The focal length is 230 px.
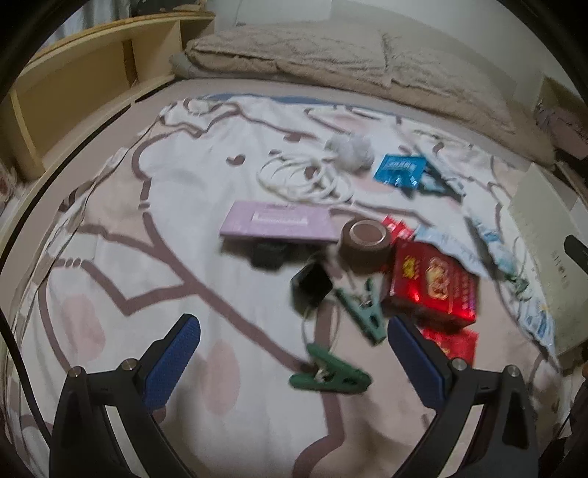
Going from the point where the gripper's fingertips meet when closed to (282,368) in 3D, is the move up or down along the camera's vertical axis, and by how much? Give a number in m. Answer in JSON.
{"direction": "down", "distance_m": 0.042}

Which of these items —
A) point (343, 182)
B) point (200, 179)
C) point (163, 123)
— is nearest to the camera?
point (200, 179)

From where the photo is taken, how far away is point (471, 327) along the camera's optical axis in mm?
152

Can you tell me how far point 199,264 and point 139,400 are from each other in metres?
0.14

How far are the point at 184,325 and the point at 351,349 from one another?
11.3 centimetres

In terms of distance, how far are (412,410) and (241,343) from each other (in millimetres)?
133

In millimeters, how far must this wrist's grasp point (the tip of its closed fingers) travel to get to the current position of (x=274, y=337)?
33

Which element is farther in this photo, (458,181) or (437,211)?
(458,181)

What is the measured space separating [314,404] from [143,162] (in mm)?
328

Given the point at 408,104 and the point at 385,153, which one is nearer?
the point at 385,153

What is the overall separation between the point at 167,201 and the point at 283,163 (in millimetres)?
150

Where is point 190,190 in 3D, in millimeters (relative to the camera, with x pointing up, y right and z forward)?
(69, -113, 227)

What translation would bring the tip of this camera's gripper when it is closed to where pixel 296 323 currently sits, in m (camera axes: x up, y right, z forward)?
(-0.016, 0.003, 0.027)

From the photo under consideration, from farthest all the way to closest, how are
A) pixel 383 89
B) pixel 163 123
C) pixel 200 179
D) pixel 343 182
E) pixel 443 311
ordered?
1. pixel 383 89
2. pixel 163 123
3. pixel 343 182
4. pixel 200 179
5. pixel 443 311

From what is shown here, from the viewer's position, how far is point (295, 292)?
173 mm

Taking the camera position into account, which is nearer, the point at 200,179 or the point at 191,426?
the point at 191,426

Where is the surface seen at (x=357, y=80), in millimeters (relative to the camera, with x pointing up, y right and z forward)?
(557, 211, 554)

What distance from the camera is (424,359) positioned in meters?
0.07

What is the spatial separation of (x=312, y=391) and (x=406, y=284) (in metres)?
0.10

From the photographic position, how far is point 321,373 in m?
0.13

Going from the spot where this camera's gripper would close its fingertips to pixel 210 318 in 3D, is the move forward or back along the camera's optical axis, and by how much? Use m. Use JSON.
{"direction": "forward", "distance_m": 0.021}

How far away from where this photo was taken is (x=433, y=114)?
0.58 m

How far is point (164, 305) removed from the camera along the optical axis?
5.93 inches

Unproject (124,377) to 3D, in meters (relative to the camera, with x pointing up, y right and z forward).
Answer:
(-0.044, -0.059, 0.054)

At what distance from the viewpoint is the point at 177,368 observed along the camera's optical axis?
0.08 m

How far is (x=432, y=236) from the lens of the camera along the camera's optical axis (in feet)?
0.58

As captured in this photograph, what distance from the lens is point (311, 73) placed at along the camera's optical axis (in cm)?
55.2
